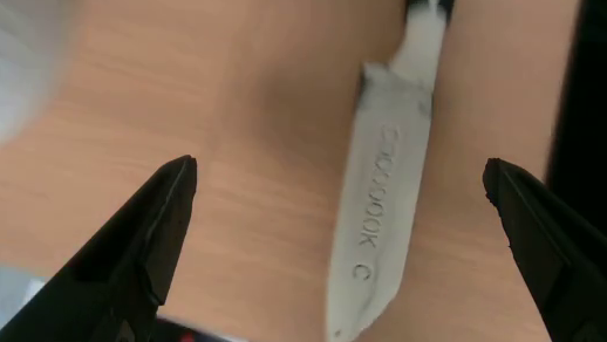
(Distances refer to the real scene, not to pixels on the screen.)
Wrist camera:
Pixel (300, 128) and pixel (113, 16) sit about 5.5 inches from each other.
The real-world distance between pixel (216, 159) and pixel (396, 107) is approximately 4.2 inches.
The distance from the camera to pixel (461, 312) is 7.7 inches.
The distance from the camera to pixel (541, 130) is 8.1 inches.
